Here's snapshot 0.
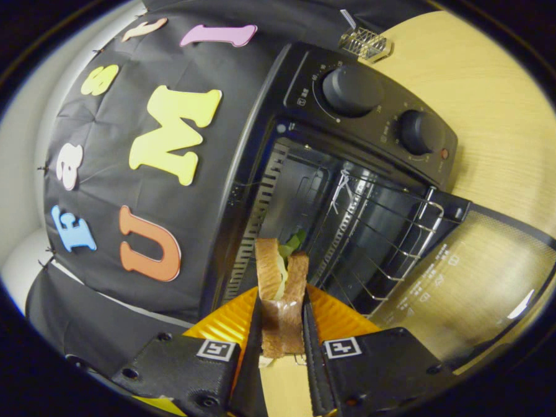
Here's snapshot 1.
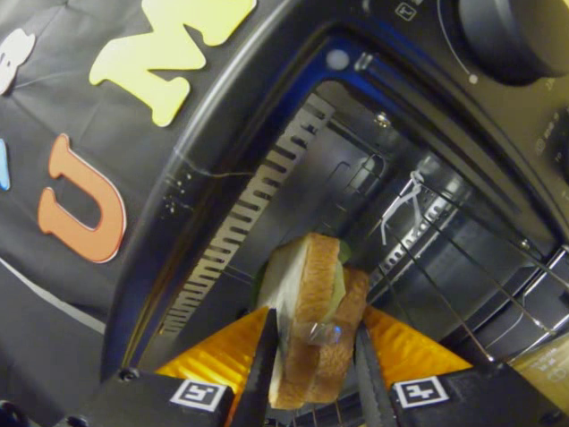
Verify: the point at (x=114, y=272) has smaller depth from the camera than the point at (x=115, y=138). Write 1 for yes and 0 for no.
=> 0
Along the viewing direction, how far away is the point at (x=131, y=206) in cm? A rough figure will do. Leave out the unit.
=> 56
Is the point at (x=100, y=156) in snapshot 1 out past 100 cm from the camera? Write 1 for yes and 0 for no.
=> 0
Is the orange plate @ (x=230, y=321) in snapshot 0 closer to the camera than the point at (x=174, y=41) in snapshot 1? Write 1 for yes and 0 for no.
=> 1
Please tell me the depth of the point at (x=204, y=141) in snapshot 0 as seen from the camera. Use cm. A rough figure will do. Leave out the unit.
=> 53
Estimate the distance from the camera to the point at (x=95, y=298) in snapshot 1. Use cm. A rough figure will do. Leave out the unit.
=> 66
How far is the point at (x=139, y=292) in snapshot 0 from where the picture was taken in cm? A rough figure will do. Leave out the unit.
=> 64
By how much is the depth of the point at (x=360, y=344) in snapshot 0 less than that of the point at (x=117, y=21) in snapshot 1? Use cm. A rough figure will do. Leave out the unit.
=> 38
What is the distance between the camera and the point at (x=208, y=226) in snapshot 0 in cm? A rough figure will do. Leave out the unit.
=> 59
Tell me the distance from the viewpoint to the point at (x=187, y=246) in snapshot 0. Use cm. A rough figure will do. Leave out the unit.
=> 61
